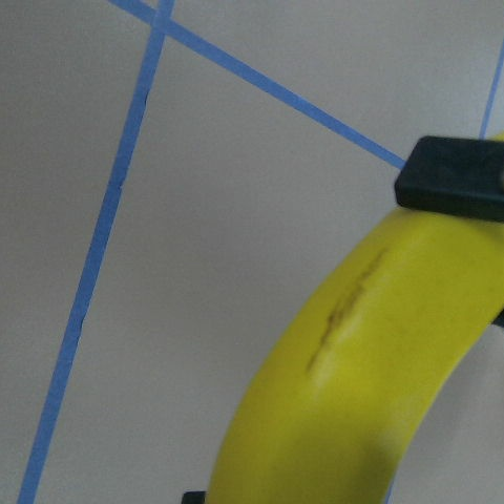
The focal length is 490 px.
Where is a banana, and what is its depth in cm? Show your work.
Location: (331, 412)
Opposite edges: (298, 313), (432, 401)
Apparent span = √((432 - 298)² + (401 - 313)²) = 160 px
Actual span ≈ 3.9 cm
Distance from the camera = focal length × actual span / apparent span = 490 × 3.9 / 160 = 11.9 cm
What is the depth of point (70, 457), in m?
0.305
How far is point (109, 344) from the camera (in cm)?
31.0
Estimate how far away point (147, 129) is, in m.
0.304
